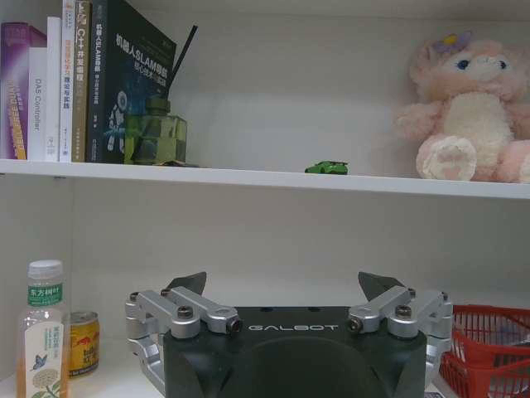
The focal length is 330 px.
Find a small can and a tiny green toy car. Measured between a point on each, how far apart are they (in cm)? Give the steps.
Small can: pixel (84, 331), depth ~ 53.1 cm
Tiny green toy car: pixel (328, 166), depth ~ 46.8 cm
Difference across the image ~ 46.5 cm
Depth difference = 53.1 - 46.8 = 6.3 cm
Straight-line distance = sqrt(difference across the image**2 + depth difference**2) = sqrt(46.5**2 + 6.3**2) = 46.9 cm
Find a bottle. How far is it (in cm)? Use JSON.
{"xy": [43, 347], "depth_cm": 44.0}
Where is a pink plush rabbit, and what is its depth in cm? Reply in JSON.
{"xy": [468, 120], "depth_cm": 50.2}
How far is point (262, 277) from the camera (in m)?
0.66
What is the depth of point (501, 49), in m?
0.52
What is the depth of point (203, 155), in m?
0.65
